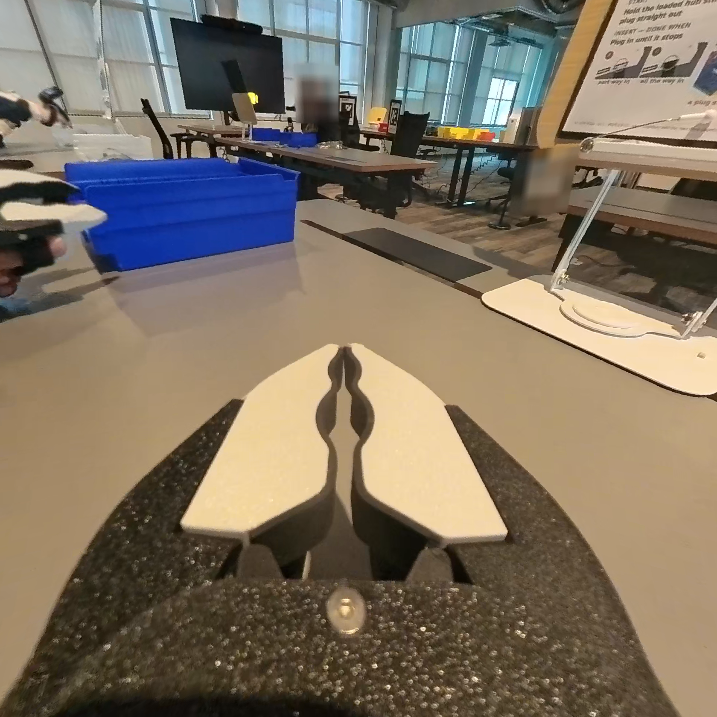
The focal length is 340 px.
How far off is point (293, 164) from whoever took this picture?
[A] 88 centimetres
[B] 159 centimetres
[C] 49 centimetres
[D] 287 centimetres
D
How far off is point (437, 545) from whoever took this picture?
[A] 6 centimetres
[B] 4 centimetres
A
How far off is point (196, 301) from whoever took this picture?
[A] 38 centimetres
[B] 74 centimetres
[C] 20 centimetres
A
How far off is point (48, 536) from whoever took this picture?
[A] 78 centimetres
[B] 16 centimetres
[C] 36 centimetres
B
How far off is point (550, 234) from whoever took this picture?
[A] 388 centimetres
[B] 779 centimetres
A
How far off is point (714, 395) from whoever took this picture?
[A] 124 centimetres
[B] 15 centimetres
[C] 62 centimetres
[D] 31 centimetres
D
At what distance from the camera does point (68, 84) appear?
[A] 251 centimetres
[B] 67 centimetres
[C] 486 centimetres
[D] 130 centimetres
C
